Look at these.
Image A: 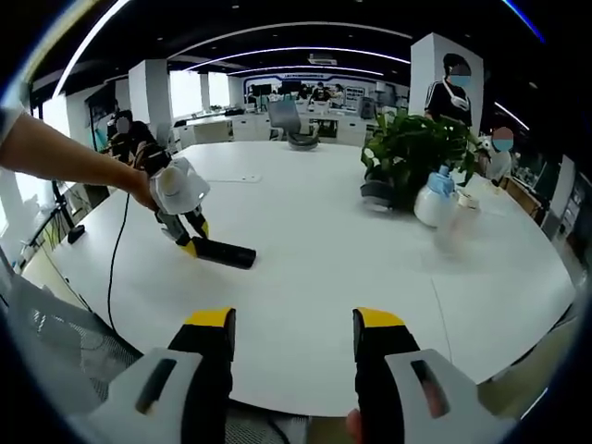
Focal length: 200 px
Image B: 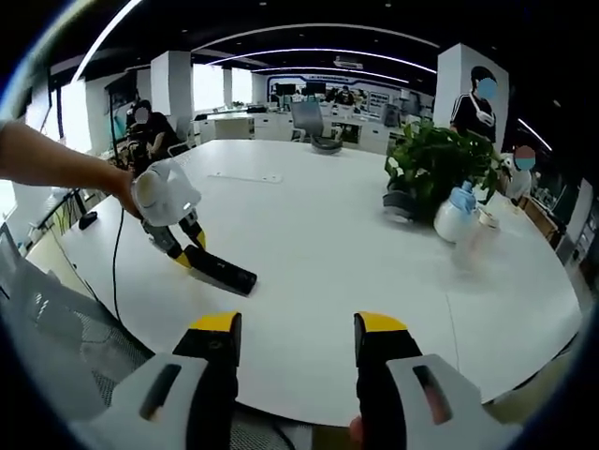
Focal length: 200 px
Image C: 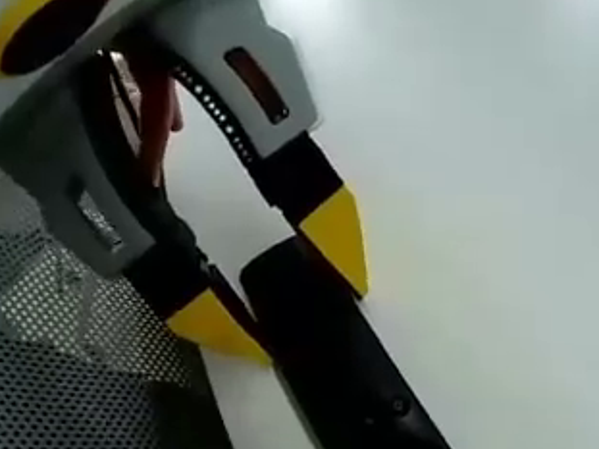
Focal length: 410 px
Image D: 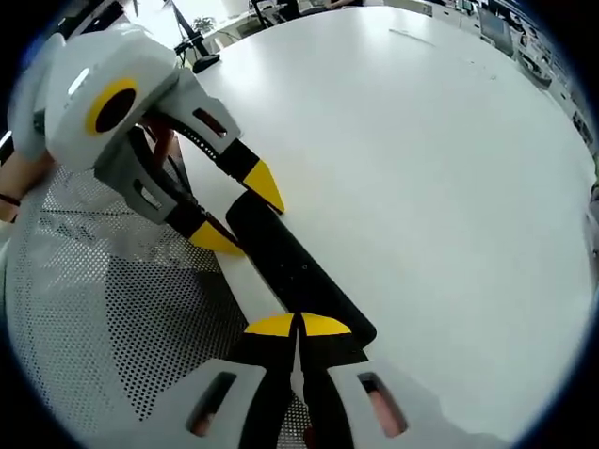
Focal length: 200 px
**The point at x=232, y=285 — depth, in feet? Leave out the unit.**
0.5

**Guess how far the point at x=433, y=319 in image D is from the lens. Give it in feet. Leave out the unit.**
0.4

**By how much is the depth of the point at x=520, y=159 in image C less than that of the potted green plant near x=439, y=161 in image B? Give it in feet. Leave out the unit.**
0.7

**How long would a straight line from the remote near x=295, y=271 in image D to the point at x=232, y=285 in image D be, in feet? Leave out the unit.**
0.2

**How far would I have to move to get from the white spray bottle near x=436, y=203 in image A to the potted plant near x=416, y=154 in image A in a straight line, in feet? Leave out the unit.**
0.4

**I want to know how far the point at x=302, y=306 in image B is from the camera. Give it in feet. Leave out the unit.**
0.9

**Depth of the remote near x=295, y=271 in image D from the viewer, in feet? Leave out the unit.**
0.5

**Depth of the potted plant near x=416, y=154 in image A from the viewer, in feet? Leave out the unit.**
1.3

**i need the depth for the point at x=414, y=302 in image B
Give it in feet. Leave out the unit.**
0.9

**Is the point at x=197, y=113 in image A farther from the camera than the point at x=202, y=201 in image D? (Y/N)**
Y

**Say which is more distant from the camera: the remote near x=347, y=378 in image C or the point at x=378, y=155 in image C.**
point at x=378, y=155 in image C

